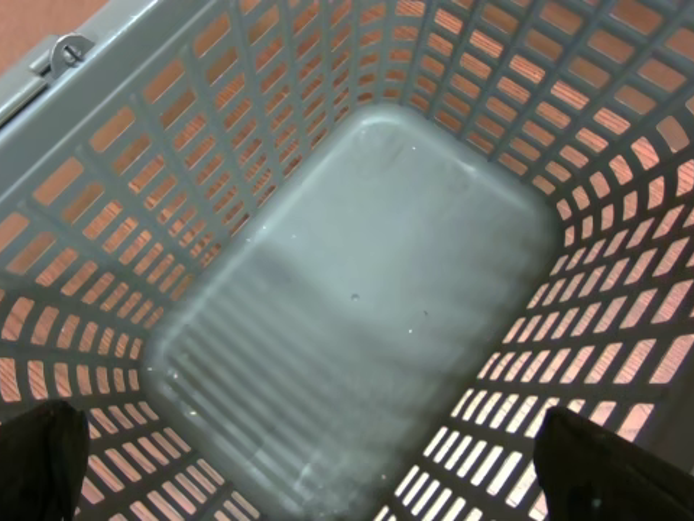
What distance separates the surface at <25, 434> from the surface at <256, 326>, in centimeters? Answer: 29.3 cm
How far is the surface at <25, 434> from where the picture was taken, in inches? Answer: 2.9 in
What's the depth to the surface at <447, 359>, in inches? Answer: 14.5 in
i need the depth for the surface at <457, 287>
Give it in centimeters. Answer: 38.5 cm
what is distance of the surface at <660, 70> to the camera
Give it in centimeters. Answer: 26.3 cm
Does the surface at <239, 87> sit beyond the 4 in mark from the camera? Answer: yes
